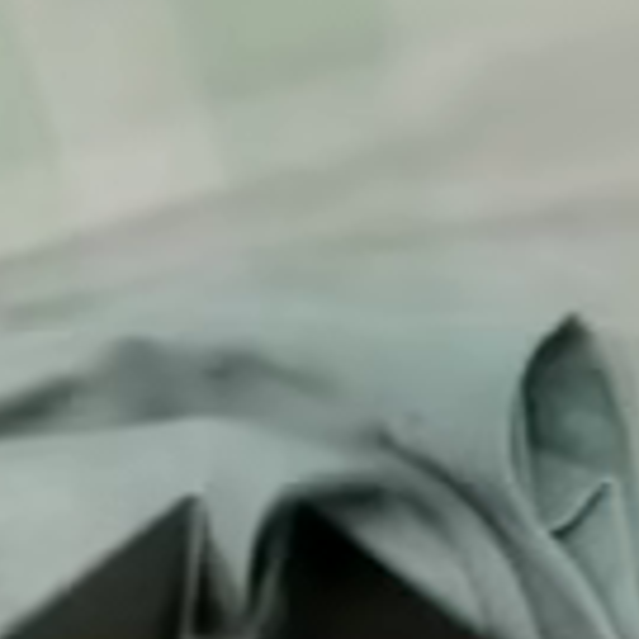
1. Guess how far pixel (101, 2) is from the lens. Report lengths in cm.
20.7 centimeters
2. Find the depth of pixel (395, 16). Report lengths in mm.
177 millimeters
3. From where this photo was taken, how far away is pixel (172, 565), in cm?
16.0 centimeters
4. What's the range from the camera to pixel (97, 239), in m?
0.230 meters
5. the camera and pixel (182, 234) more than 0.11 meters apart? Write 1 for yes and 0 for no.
1
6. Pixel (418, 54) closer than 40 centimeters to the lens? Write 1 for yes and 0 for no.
1
